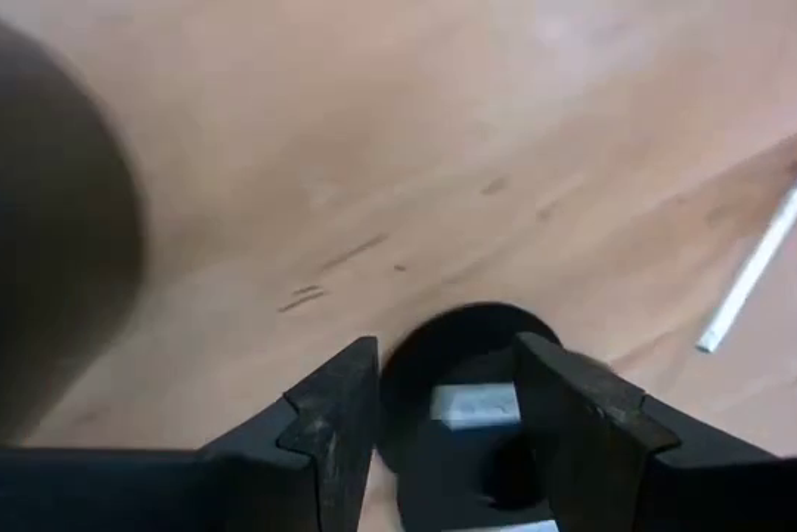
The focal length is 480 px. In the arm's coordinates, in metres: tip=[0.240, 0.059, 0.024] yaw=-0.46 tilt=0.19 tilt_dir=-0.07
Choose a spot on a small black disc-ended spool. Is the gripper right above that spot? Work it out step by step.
Small black disc-ended spool: at (468, 481)
Where the gripper would land: (410, 301)
Error right in the picture ≈ 0.019 m
Error up in the picture ≈ -0.062 m
Picture right, in the arm's axes = (cos(yaw), sin(yaw)) = (cos(-0.46), sin(-0.46)) = (0.896, -0.444)
Picture up, in the arm's axes = (-sin(yaw), cos(yaw)) = (0.444, 0.896)
Move = error right * picture right + error up * picture up = 0.019 * (0.896, -0.444) + (-0.062) * (0.444, 0.896) = (-0.011, -0.064) m
Goal = tip + move = (0.240, 0.059) + (-0.011, -0.064) = (0.229, -0.005) m
Distance to move = sqrt((-0.011)^2 + (-0.064)^2) = 0.065 m
Lined up (within 0.02 m)? 0.065 >= 0.02, so no
